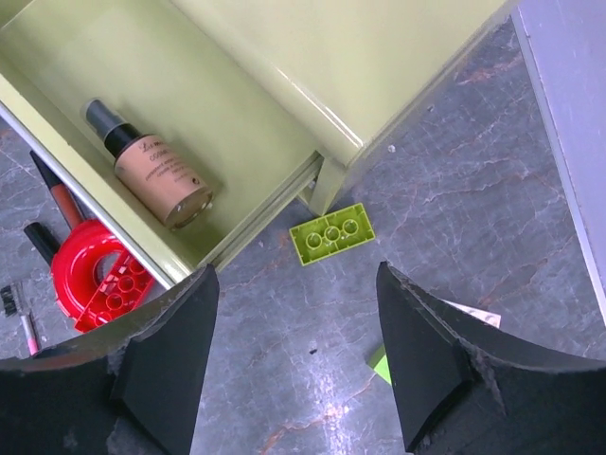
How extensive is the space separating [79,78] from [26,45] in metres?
0.046

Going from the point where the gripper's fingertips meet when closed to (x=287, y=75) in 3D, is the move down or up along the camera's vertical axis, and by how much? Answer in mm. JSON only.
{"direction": "up", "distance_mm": 85}

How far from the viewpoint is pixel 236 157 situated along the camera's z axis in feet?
0.914

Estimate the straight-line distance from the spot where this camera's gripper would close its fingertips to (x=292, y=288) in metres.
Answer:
0.199

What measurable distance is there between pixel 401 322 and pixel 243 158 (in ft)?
0.633

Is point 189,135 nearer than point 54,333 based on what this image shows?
Yes

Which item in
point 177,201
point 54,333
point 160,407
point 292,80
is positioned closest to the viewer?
point 160,407

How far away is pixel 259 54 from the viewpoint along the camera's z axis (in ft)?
0.602

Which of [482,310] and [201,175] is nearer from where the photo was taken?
[201,175]

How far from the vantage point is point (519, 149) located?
0.378m

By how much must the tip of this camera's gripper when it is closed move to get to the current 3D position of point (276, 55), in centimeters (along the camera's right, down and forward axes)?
(-1.0, -9.4, 3.3)

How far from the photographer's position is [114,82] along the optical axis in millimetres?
279

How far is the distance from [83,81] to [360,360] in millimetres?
296

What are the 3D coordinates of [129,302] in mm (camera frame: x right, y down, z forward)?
(-135, 59, 317)

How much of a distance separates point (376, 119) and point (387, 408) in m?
0.254

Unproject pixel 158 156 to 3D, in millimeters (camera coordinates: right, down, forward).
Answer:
(-87, -42, 246)

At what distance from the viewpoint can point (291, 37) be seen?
0.600ft

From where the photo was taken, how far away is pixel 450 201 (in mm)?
366

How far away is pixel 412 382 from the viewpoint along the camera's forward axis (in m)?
0.103

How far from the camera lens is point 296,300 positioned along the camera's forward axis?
0.344 meters

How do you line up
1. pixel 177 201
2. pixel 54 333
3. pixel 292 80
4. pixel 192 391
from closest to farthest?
pixel 192 391 → pixel 292 80 → pixel 177 201 → pixel 54 333

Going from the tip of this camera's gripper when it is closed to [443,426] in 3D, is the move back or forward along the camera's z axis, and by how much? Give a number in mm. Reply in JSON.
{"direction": "back", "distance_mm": 69}

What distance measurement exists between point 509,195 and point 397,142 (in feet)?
0.370

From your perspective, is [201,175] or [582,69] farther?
[582,69]

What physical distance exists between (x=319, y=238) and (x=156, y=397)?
0.258 metres

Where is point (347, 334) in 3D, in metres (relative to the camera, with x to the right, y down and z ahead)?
(0.037, 0.089, 0.342)

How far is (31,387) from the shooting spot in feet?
0.153
